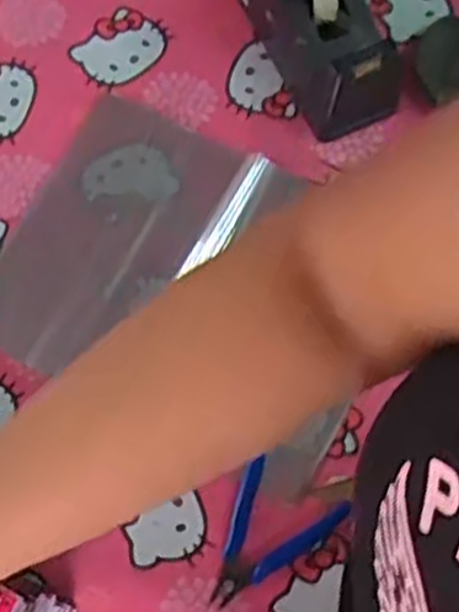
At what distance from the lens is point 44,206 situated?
758 millimetres

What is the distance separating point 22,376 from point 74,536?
13.95 inches

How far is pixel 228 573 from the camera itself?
2.145ft

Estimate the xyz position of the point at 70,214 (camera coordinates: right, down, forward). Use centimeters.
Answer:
(-13.7, -7.8, 75.9)

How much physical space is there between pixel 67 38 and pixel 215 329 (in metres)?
0.54

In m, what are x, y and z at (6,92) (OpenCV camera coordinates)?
(-0.201, -0.192, 0.797)

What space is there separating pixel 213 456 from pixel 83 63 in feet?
1.77

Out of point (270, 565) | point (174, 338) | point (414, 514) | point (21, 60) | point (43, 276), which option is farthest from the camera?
point (21, 60)

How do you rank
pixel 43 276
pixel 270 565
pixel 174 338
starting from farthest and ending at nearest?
pixel 43 276, pixel 270 565, pixel 174 338

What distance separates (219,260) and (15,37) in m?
0.55

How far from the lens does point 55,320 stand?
0.72m

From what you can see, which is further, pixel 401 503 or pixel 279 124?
pixel 279 124

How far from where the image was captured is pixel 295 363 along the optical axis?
360 mm

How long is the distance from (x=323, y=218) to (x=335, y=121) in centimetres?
42.3

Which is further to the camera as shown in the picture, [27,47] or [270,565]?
[27,47]

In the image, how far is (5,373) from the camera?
0.71m

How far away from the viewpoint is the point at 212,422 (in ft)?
1.22

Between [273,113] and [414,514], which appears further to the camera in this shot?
[273,113]

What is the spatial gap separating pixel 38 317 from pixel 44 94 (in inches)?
8.46

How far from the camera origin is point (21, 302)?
0.72 meters

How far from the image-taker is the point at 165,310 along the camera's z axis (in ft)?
1.19

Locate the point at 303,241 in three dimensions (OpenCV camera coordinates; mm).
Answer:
(28, -24, 342)

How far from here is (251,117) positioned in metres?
0.79
